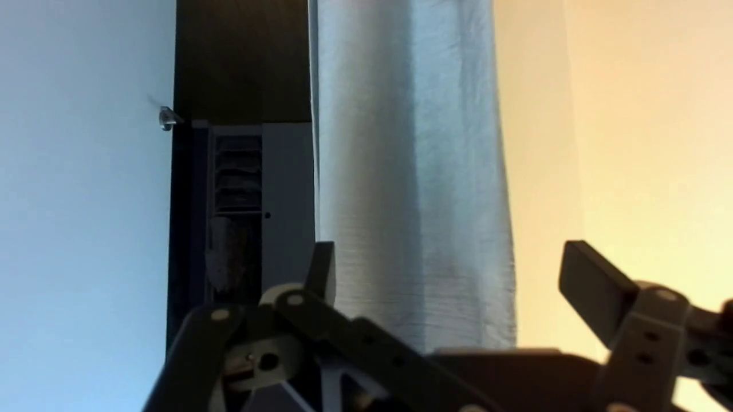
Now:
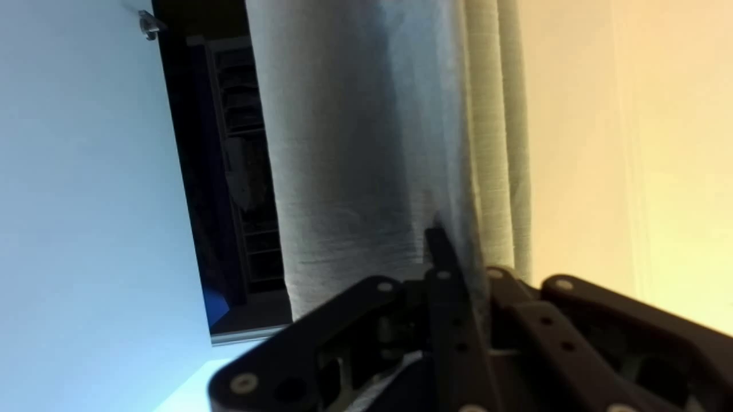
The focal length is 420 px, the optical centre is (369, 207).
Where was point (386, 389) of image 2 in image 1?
on the gripper
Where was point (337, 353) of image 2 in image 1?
on the gripper
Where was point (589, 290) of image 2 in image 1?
on the gripper
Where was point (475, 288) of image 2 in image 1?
on the gripper
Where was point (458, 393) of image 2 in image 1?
on the gripper
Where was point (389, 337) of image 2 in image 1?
on the gripper
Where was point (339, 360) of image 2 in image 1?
on the gripper
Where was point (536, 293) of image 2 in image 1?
on the gripper
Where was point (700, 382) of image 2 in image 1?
on the gripper
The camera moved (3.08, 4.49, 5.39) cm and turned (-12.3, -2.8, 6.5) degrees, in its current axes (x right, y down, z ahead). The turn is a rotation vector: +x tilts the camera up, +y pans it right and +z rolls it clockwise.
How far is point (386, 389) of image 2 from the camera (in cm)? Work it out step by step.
Same point in image 1: it moves with the camera, so can't triangulate
Estimated depth ~ 8.7 cm
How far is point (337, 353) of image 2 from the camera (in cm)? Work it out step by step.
Same point in image 1: it moves with the camera, so can't triangulate
Estimated depth ~ 10.1 cm
